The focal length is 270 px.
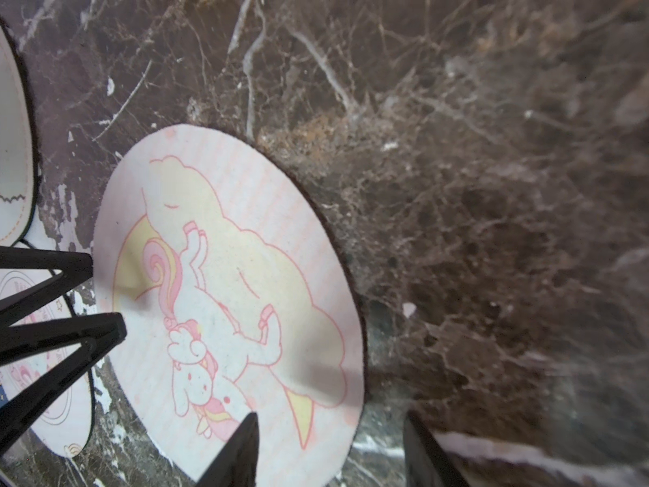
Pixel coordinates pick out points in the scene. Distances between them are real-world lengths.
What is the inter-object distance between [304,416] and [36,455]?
13.70 inches

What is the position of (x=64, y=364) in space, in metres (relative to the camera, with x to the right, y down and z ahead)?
(-0.120, 0.052, 0.128)

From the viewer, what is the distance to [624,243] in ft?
0.216

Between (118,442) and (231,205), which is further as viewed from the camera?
(118,442)

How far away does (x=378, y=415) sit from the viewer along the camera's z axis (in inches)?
4.03

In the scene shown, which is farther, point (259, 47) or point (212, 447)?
point (212, 447)

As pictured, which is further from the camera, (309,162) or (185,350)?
(185,350)

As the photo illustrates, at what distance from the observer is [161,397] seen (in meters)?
0.164

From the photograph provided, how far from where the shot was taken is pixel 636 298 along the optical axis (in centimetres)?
6.6

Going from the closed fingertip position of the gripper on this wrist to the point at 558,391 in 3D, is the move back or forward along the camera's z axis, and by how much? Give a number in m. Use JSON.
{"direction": "back", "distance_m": 0.018}

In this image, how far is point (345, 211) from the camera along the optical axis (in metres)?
0.097

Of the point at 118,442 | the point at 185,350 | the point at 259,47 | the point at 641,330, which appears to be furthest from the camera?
the point at 118,442

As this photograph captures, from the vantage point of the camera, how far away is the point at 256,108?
0.351 ft

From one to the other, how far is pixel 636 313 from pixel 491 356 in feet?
0.114

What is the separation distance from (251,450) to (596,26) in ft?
0.445

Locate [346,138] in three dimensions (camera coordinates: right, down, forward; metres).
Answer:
(0.008, -0.033, 0.093)

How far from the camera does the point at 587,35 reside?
0.064m

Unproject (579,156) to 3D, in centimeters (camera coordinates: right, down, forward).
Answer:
(6.4, -2.0, 6.7)

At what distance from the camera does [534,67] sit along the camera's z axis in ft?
0.225

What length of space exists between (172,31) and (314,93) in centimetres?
7.8

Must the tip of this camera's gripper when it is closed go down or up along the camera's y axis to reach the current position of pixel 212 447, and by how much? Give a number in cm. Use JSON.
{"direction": "down", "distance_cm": 5.3}

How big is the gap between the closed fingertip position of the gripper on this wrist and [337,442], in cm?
3.1

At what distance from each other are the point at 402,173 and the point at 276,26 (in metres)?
0.068

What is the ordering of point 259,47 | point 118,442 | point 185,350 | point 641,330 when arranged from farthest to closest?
point 118,442 → point 185,350 → point 259,47 → point 641,330

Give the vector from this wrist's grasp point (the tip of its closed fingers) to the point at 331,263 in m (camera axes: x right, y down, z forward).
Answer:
(-0.004, -0.044, 0.007)

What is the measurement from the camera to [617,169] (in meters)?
0.065
